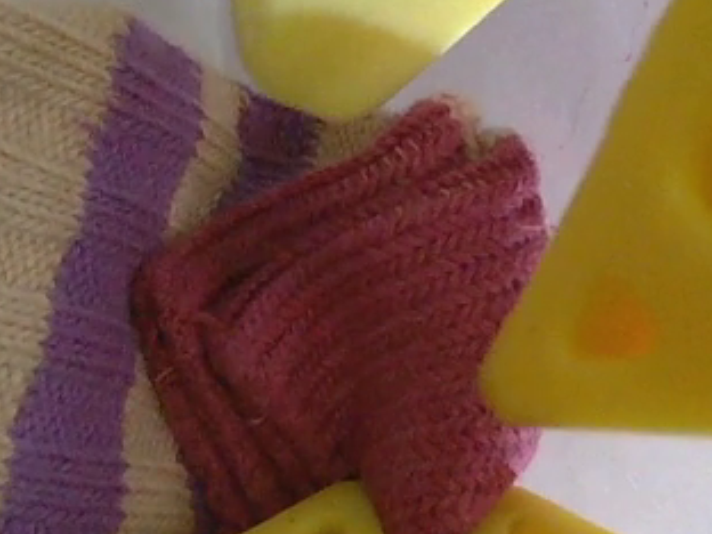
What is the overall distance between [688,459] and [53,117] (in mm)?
128

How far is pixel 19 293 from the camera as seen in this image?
0.086 meters

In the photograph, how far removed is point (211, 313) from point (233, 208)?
11 mm

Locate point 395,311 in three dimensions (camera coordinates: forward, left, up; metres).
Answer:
(0.089, -0.004, -0.004)

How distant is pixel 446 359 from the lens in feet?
0.283

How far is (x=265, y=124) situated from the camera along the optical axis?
0.347ft

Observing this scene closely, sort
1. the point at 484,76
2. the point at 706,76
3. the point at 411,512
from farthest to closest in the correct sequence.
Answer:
the point at 484,76 > the point at 411,512 > the point at 706,76

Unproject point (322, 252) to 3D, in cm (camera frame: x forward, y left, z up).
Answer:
(9.2, 0.3, 0.2)

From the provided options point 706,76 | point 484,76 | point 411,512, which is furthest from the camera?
point 484,76

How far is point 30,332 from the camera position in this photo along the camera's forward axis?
8.7cm

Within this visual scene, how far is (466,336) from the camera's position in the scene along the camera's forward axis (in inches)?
3.41

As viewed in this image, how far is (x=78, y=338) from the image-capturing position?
8.9 centimetres

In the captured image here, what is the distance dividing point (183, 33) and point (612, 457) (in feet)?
0.319

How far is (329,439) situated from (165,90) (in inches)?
1.65

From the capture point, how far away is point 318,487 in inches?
3.66

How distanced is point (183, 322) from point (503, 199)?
3.5cm

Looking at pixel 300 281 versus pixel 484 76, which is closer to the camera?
pixel 300 281

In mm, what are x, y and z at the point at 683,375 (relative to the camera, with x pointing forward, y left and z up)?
(47, -17, -6)

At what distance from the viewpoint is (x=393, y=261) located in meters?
0.090

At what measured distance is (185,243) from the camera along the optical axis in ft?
0.310

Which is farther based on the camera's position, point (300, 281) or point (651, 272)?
point (300, 281)

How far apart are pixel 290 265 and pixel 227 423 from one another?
1.7 cm

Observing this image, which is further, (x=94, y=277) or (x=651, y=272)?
(x=94, y=277)
